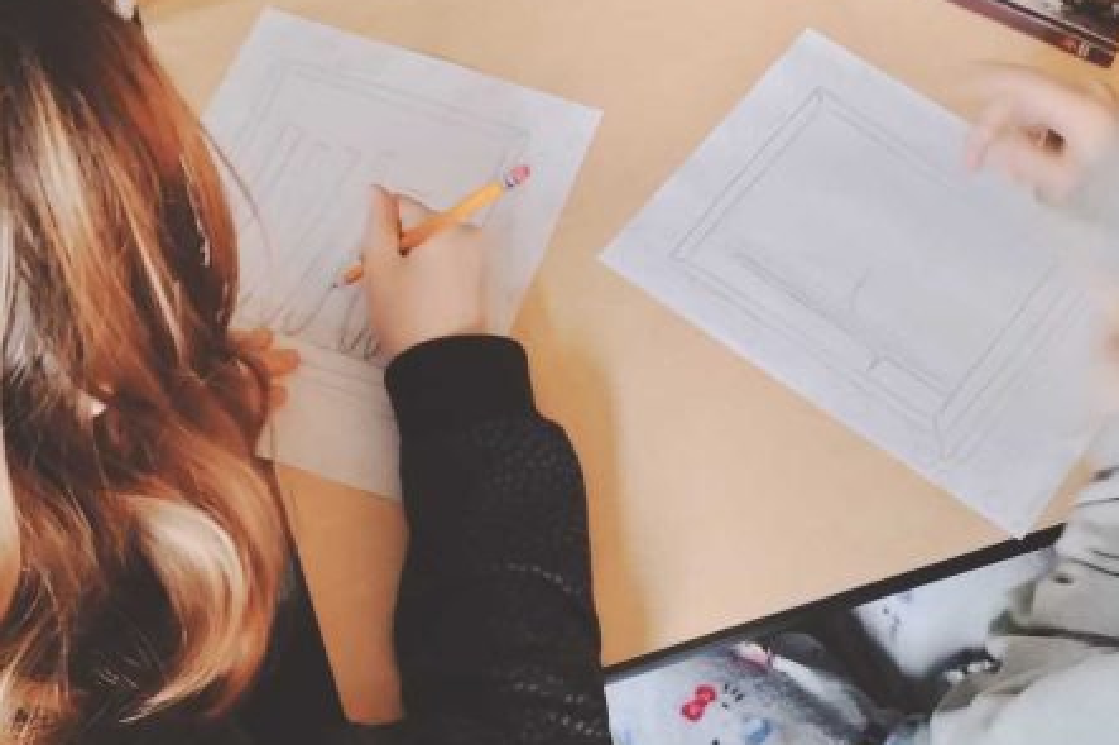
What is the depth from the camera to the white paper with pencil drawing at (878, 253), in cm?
99.7
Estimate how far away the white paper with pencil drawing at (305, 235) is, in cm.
101.9
